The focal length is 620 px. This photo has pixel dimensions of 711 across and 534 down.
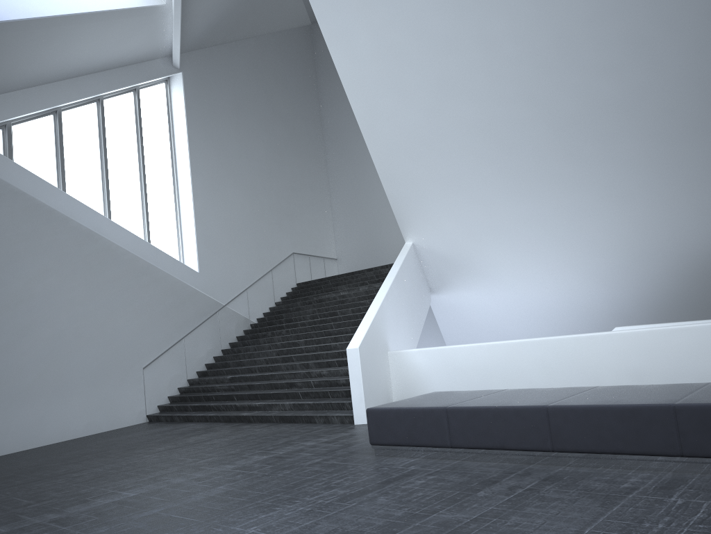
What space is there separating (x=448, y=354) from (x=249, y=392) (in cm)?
479

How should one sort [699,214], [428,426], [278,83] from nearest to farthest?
[428,426] < [699,214] < [278,83]

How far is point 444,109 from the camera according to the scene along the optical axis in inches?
458

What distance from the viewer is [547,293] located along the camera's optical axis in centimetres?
1480

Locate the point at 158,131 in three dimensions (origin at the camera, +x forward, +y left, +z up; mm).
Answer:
(17435, 5574, 3844)

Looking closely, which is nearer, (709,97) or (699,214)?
(709,97)

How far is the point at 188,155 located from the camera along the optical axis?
17.5 meters

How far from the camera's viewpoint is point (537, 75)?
10008 mm

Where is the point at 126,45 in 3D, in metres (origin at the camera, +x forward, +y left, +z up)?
(14.91, 5.54, 5.35)

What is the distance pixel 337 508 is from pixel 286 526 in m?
0.54

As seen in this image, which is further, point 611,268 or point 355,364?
point 611,268

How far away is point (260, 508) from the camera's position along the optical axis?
553 cm

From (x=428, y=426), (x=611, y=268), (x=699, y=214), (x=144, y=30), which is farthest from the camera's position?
(x=144, y=30)

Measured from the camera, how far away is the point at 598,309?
14320 mm

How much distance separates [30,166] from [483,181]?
9837 mm

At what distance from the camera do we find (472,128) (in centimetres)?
1169

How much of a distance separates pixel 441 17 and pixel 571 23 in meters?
2.09

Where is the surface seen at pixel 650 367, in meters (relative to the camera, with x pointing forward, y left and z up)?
(8.86, -4.24, -1.44)

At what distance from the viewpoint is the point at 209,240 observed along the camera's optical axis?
17772 millimetres

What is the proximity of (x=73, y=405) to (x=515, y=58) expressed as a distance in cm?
1096

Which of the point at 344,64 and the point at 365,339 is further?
the point at 344,64

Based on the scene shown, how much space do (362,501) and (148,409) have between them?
1072 cm

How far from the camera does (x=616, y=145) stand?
10.4 meters
